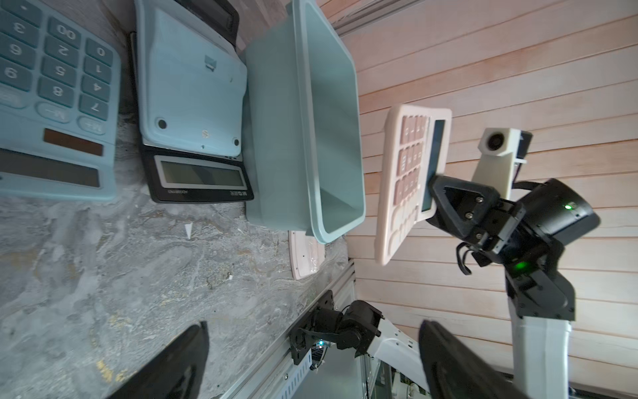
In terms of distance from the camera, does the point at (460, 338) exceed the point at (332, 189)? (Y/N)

Y

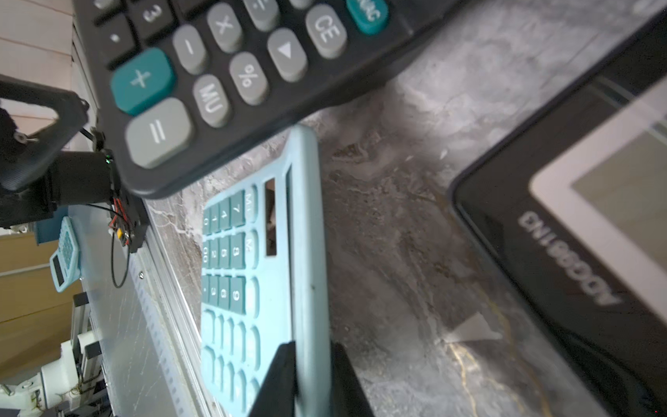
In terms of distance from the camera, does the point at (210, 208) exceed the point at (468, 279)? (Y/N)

Y

